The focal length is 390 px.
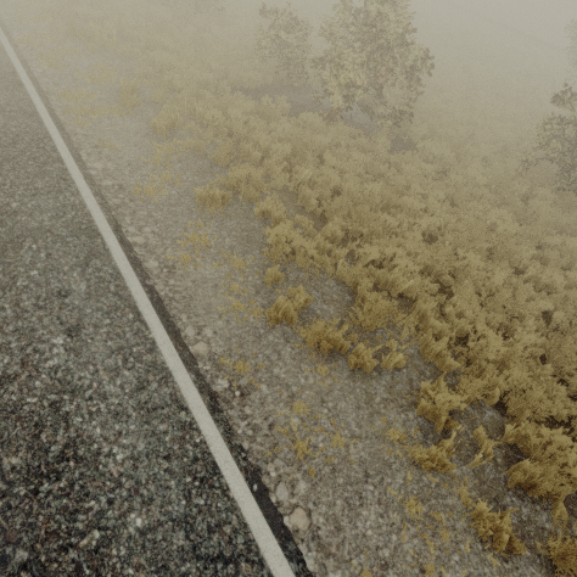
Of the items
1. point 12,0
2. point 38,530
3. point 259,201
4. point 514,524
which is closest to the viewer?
point 38,530

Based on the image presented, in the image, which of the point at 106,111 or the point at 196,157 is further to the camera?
the point at 106,111

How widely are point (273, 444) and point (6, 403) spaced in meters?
2.78

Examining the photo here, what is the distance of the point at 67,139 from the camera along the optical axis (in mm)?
8027

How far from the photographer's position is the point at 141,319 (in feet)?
17.6

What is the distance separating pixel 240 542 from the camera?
12.7ft

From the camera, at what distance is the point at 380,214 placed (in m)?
8.02

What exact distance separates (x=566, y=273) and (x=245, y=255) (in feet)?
22.4

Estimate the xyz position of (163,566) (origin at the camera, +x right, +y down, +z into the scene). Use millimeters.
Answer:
(-1051, 2370, 3645)

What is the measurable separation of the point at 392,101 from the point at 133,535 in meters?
14.6

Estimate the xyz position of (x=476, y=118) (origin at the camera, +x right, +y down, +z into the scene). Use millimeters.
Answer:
(7482, -6762, 14442)

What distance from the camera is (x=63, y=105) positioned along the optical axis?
907cm

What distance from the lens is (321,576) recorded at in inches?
154

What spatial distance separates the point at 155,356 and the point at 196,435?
114 cm

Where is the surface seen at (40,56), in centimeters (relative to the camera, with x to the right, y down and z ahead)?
(-662, -627, 1057)

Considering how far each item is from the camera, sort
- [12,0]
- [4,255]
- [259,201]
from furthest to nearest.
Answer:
[12,0] > [259,201] > [4,255]

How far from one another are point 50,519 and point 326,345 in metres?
3.38

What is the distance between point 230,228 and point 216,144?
3206 mm

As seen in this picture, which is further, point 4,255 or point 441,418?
point 4,255

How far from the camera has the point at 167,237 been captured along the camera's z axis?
6743 mm

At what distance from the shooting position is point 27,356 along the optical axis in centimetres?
468

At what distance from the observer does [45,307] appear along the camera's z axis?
16.9ft
